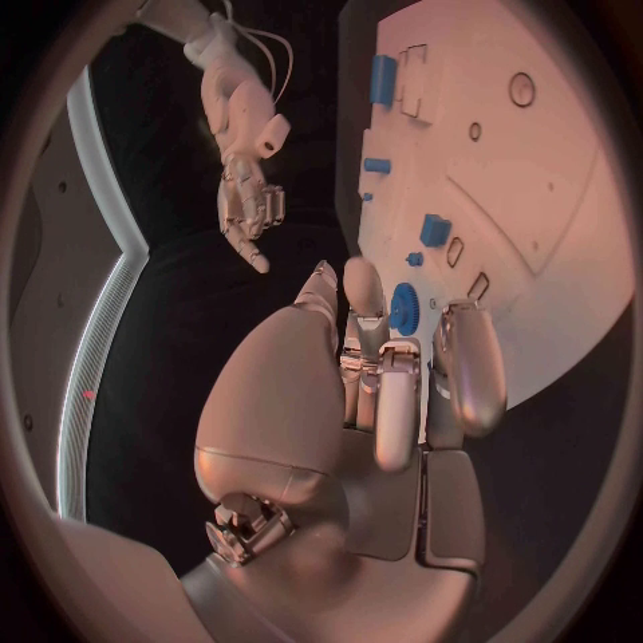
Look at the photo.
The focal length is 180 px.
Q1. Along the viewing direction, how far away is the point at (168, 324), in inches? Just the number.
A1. 27.2

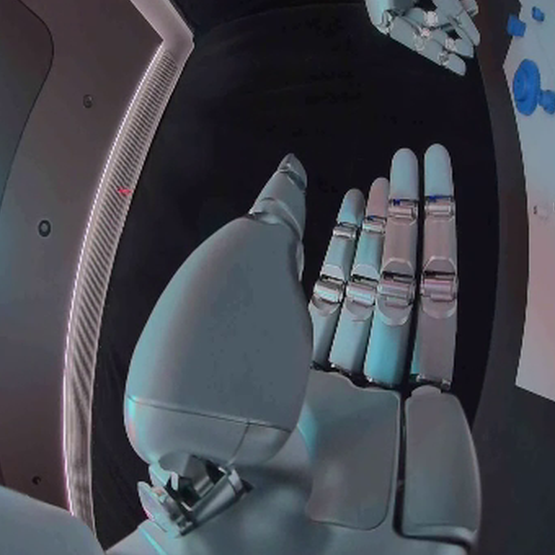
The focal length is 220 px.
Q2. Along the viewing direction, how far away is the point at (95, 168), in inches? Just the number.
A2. 36.3

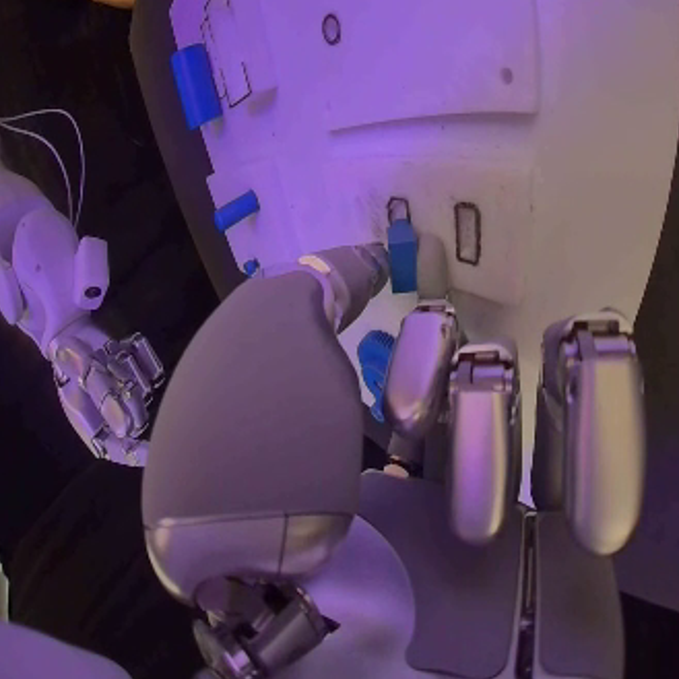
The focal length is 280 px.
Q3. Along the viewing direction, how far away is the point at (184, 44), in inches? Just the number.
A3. 7.6

